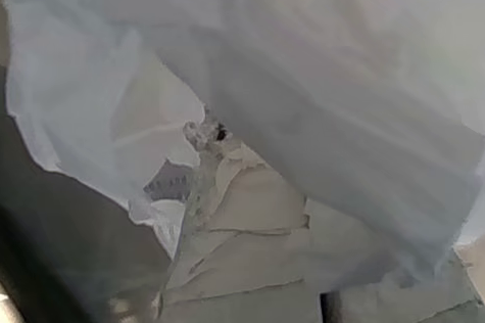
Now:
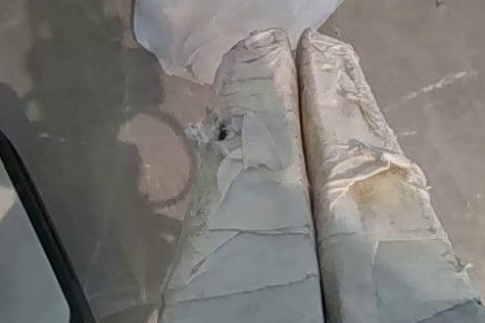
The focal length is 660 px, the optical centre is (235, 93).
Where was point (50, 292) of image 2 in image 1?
out of view
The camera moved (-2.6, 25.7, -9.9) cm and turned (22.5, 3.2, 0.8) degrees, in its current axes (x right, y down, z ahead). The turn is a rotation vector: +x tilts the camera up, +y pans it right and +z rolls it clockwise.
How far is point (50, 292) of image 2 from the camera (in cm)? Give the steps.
Match in image 1: out of view, so can't triangulate
Depth by eye ≈ 46.3 cm
